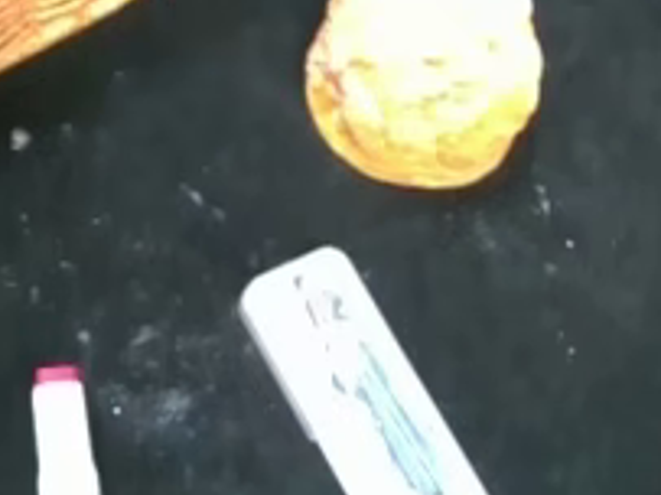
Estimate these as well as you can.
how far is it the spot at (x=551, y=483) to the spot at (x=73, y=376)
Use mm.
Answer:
152
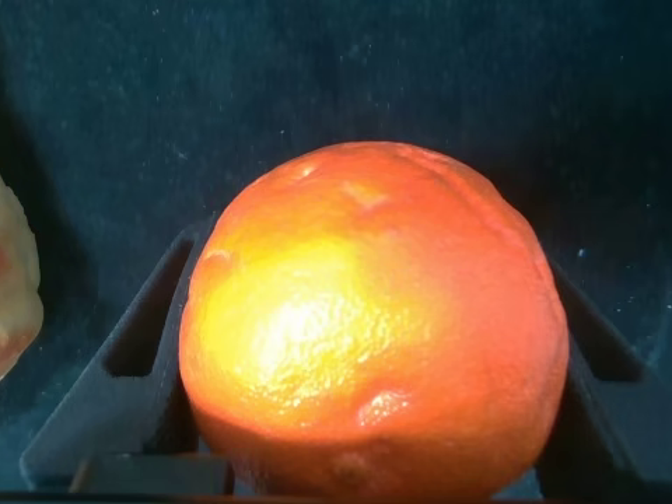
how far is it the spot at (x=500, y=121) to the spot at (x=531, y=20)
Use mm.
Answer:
21
